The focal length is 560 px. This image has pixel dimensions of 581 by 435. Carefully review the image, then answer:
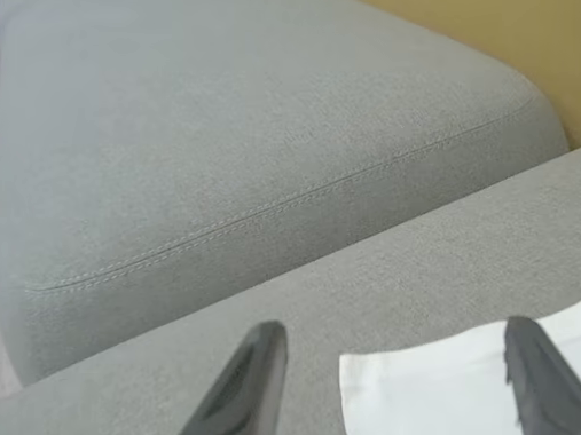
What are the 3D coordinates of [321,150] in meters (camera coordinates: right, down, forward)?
(0.029, -0.058, 0.505)

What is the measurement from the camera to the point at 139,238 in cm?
46.6

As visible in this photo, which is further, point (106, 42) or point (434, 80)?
point (106, 42)

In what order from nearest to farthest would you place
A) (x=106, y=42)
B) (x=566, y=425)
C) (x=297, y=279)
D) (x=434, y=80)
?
(x=566, y=425) < (x=297, y=279) < (x=434, y=80) < (x=106, y=42)

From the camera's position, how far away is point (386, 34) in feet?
2.293

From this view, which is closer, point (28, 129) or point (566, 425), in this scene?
point (566, 425)

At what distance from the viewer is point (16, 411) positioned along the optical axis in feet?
0.991

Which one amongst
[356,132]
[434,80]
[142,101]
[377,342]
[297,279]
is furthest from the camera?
[142,101]

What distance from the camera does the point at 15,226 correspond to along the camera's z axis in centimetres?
52.4

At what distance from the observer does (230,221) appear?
1.548ft

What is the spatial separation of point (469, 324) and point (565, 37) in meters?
0.439

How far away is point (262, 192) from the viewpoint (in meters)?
0.483

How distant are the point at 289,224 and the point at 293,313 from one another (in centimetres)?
17.9

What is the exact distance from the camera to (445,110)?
52.8 cm

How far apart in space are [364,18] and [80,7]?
0.570 metres

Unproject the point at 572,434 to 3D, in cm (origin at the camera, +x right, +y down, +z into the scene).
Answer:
(3.8, 2.9, 6.8)

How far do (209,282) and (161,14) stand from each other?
59.3cm

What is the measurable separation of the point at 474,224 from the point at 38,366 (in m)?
0.359

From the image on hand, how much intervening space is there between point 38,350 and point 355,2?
667mm

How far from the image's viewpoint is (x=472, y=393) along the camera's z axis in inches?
8.49

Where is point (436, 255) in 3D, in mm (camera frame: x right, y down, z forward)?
(82, 21, 310)

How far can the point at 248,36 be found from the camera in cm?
74.2

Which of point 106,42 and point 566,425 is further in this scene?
point 106,42
